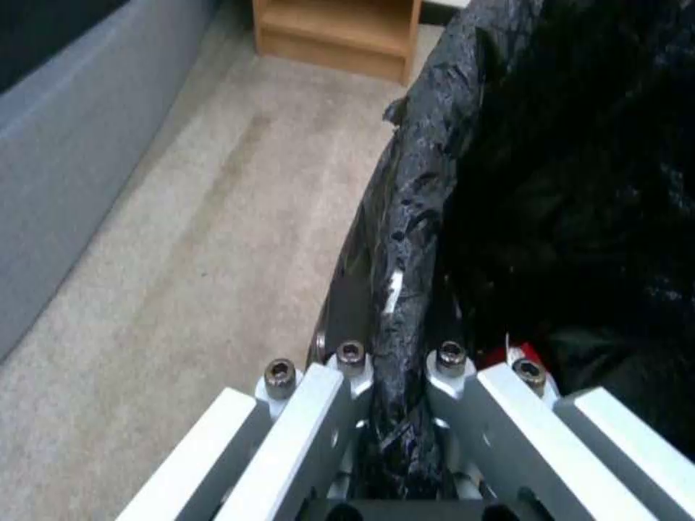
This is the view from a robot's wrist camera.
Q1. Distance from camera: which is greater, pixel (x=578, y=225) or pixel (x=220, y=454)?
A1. I'd go with pixel (x=578, y=225).

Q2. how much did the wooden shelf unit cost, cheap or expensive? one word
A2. Unknown

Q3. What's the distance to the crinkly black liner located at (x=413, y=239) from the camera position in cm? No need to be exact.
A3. The depth is 10 cm.

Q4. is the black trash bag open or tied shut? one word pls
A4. Open

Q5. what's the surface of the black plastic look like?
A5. shiny and wrinkled

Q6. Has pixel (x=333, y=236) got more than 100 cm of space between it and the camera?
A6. no

